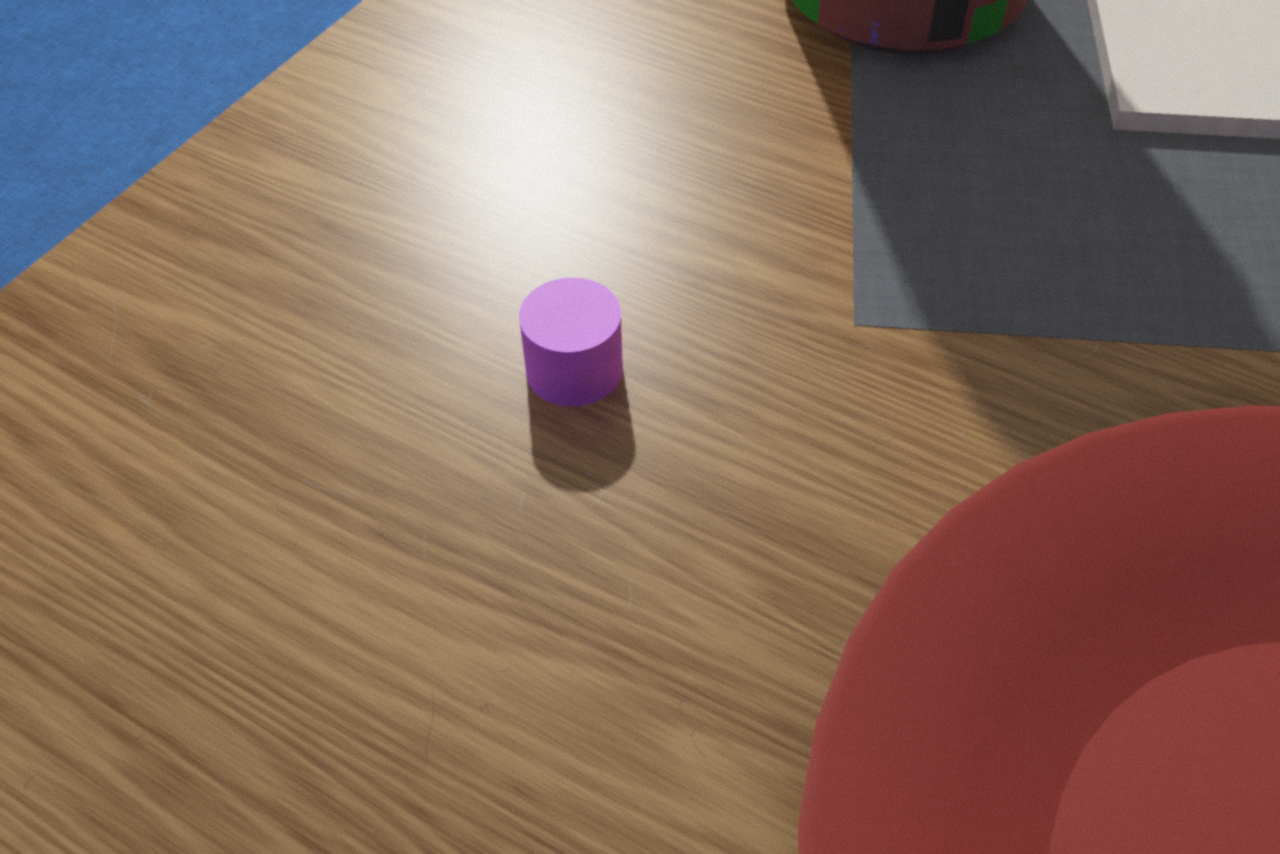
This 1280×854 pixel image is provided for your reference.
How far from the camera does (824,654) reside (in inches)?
10.43

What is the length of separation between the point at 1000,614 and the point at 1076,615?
18 millimetres

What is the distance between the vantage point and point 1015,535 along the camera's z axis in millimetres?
259

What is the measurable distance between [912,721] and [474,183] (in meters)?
0.20

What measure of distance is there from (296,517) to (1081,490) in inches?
6.90

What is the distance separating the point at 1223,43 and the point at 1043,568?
0.22 meters

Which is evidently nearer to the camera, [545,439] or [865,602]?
[865,602]

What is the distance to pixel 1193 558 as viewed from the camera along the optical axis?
0.872 ft

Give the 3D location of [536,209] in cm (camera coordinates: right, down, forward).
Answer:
(-2.9, -6.2, 35.3)

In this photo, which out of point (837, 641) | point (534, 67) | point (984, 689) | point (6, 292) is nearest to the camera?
point (984, 689)

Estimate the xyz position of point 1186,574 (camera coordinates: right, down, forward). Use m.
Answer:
(0.116, 0.031, 0.265)

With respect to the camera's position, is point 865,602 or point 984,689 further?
point 865,602

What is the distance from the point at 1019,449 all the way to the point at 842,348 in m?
0.05

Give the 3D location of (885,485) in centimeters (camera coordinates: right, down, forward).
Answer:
(5.8, 1.4, 29.2)

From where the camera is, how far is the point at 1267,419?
0.27m

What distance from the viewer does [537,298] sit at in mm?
303

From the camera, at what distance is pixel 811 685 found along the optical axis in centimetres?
26.0

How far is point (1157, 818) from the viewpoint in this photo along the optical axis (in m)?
0.24

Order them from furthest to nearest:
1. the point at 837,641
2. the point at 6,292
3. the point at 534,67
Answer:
the point at 534,67, the point at 6,292, the point at 837,641

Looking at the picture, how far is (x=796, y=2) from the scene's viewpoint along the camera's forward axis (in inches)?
15.77

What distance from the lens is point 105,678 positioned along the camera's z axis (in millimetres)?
263

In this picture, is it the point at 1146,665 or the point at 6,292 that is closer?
the point at 1146,665

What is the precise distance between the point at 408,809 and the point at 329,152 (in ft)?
0.67
